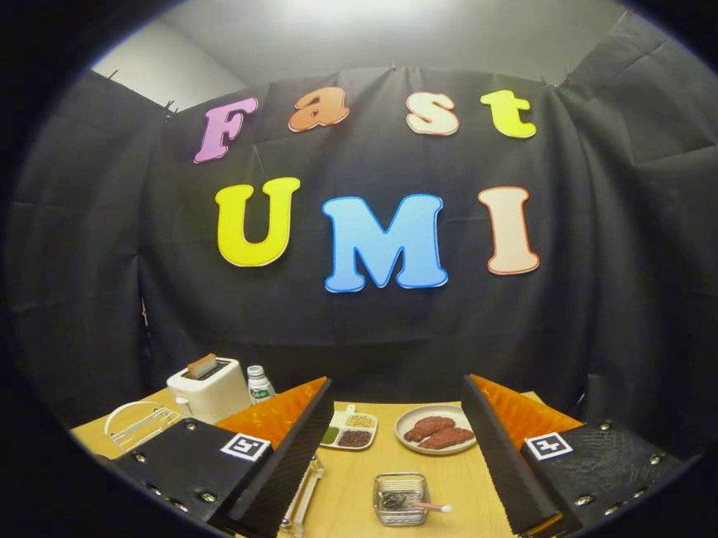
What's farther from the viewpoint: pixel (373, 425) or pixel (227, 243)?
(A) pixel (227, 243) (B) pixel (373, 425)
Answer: A
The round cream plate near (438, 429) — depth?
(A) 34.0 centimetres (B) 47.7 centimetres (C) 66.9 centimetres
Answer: B
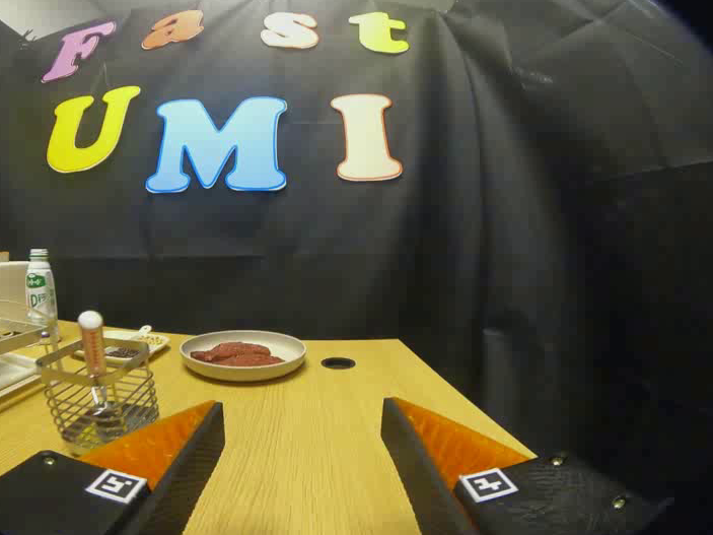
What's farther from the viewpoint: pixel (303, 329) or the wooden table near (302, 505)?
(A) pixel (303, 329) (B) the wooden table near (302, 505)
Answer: A
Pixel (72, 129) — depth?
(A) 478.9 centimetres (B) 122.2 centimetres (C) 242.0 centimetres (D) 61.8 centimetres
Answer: D
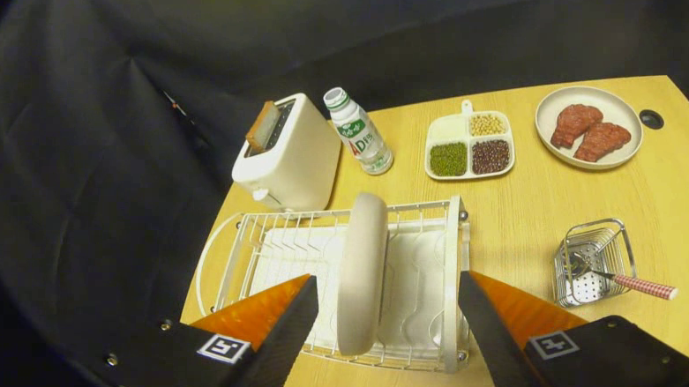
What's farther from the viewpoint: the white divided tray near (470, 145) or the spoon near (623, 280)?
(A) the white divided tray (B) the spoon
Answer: A
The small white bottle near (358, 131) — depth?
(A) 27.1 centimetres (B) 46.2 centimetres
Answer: B
